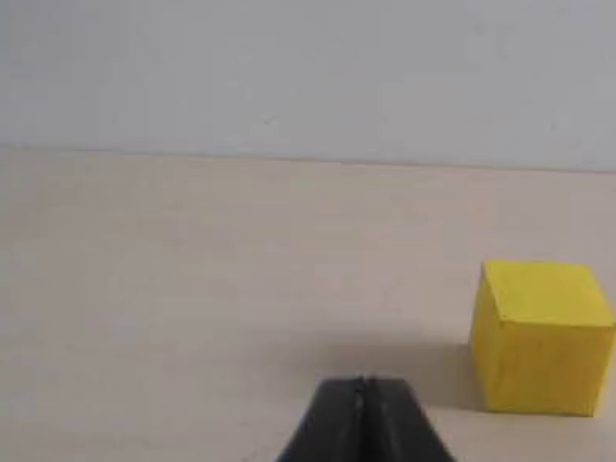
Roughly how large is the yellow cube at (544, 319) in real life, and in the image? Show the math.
Physical span ≈ 8.1 cm
Edge pixels: (540, 413), (548, 261)
Span in the image = sqrt((548 - 540)^2 + (413 - 261)^2) = 152 px
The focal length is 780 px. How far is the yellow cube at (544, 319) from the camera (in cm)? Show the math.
Distance from the camera = focal length * physical span / span in the image = 780 * 8.1 / 152 = 41.6 cm
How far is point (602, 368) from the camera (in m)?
0.400
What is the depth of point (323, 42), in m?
0.648
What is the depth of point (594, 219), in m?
0.608
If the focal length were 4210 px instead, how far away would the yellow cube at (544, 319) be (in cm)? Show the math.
Distance from the camera = focal length * physical span / span in the image = 4210 * 8.1 / 152 = 224.3 cm
